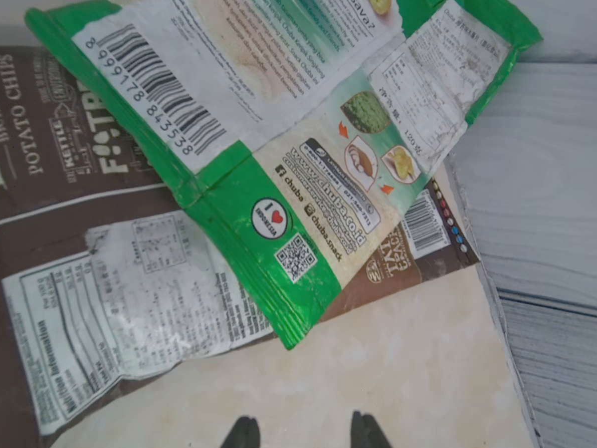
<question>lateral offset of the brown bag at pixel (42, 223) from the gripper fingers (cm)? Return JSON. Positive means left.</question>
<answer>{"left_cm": 11.5}</answer>
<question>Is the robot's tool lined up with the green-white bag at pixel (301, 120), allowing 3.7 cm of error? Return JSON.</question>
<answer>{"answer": false}</answer>
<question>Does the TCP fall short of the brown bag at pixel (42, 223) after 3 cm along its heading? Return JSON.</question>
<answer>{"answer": true}</answer>
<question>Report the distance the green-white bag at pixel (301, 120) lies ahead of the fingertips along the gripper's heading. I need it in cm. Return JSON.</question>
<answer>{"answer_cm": 14.2}</answer>
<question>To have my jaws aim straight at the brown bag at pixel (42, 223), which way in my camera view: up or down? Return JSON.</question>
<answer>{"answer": "up"}</answer>
